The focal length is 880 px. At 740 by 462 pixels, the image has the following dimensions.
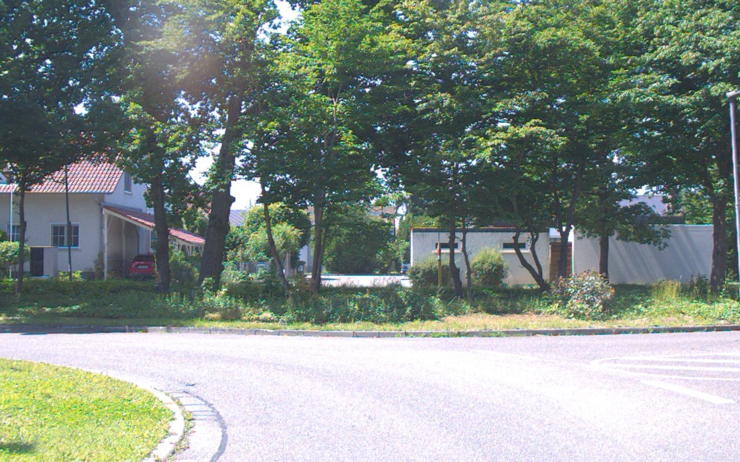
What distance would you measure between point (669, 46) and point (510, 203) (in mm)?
6125

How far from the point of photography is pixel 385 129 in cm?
2697

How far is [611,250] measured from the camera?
123 ft

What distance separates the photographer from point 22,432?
6.64 m

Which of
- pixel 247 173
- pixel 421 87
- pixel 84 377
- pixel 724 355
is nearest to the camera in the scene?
pixel 84 377

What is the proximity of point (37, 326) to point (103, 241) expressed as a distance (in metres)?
24.1

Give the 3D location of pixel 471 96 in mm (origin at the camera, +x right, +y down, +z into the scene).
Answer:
(2553, -3232, 22383)

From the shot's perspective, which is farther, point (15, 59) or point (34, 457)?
point (15, 59)

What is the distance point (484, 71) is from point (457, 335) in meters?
7.25

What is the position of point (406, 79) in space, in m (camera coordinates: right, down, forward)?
(0.94, -3.73, 22.97)

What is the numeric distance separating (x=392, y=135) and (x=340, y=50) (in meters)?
6.17

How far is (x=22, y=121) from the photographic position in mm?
20429

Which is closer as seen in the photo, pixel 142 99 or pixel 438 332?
pixel 438 332

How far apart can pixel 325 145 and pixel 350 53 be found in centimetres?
426

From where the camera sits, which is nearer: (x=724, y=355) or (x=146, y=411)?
(x=146, y=411)

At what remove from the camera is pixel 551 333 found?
1765cm

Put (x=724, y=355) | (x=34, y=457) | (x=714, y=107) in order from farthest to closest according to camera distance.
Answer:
(x=714, y=107)
(x=724, y=355)
(x=34, y=457)

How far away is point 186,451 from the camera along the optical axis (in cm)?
664

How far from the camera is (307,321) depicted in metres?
18.7

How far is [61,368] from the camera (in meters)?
11.0

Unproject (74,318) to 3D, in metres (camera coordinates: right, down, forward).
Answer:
(-6.93, 1.96, 20.57)

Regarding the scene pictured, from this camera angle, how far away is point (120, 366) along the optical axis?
12.0 metres

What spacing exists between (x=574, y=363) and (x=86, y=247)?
34455 millimetres
